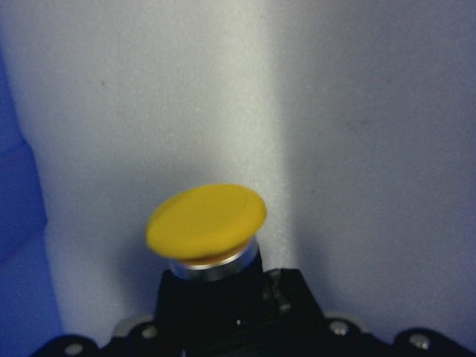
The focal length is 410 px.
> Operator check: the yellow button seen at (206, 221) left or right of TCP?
Left.
